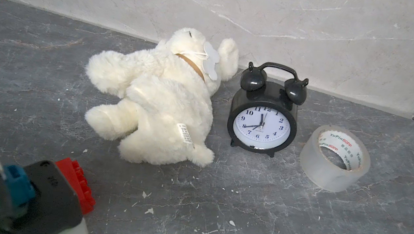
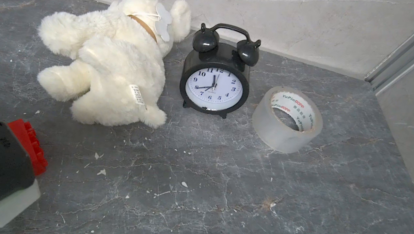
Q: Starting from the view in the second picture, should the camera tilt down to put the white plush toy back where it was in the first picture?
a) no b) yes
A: a) no
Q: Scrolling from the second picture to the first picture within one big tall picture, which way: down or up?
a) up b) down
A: a) up
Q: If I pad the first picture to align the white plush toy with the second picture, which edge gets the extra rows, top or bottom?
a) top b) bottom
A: b) bottom
